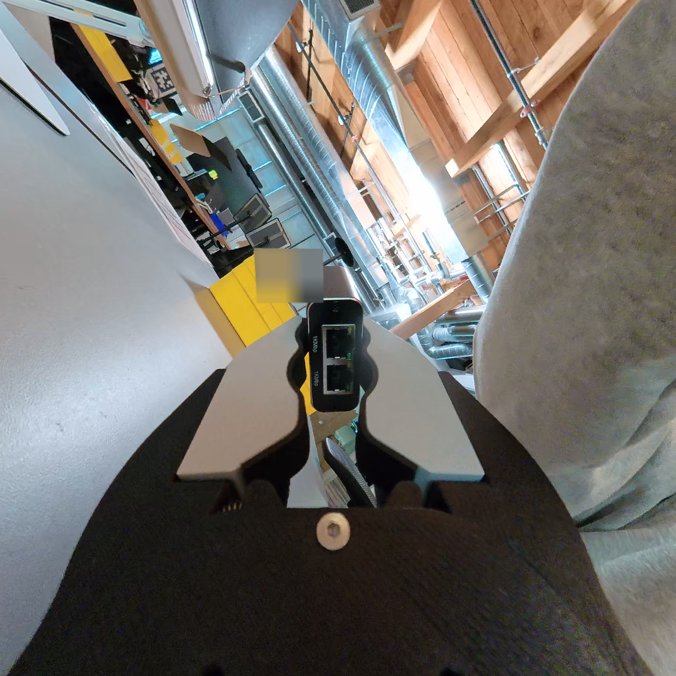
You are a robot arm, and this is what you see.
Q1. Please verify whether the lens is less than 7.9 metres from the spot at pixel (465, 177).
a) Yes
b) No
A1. a) Yes

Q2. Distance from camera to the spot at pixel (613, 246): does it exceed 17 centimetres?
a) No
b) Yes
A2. a) No

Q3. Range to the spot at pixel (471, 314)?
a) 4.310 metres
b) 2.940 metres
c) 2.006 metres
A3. b) 2.940 metres

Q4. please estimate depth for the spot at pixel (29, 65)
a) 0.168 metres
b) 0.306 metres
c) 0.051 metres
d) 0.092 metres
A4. b) 0.306 metres

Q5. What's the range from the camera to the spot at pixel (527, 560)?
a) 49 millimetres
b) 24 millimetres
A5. a) 49 millimetres

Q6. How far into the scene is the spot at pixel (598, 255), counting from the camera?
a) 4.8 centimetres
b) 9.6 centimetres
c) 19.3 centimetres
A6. b) 9.6 centimetres

